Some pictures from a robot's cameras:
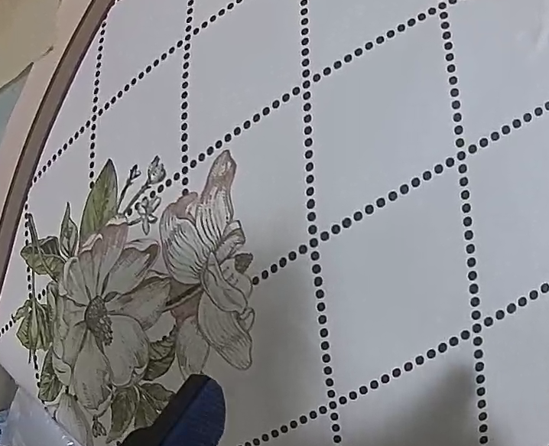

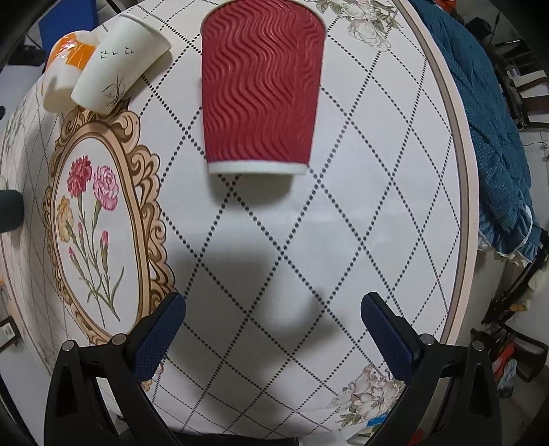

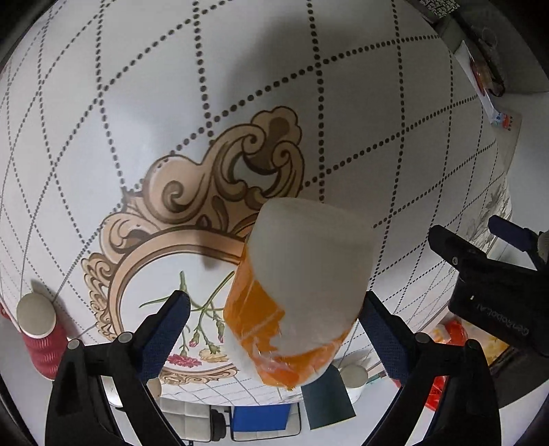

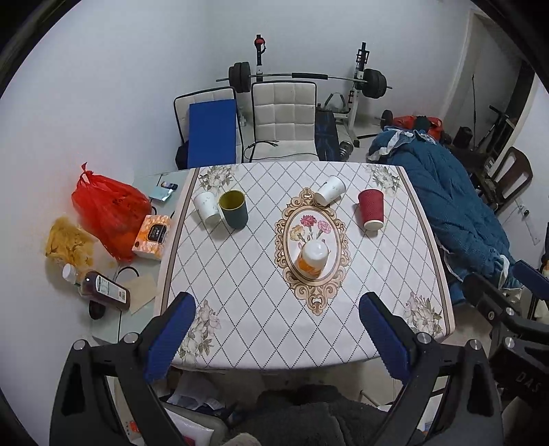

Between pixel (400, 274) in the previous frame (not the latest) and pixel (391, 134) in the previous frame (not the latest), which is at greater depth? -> pixel (400, 274) in the previous frame (not the latest)
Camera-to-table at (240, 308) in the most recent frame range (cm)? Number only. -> 49.6
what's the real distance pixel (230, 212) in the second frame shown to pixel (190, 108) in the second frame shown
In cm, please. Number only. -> 9.0
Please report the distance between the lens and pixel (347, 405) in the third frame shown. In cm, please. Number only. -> 16.1
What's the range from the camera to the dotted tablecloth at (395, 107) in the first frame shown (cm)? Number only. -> 16.7
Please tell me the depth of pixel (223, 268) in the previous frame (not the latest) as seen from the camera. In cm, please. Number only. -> 14.3
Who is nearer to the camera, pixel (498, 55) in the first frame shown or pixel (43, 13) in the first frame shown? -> pixel (498, 55) in the first frame shown
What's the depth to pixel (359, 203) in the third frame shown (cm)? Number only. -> 13.8
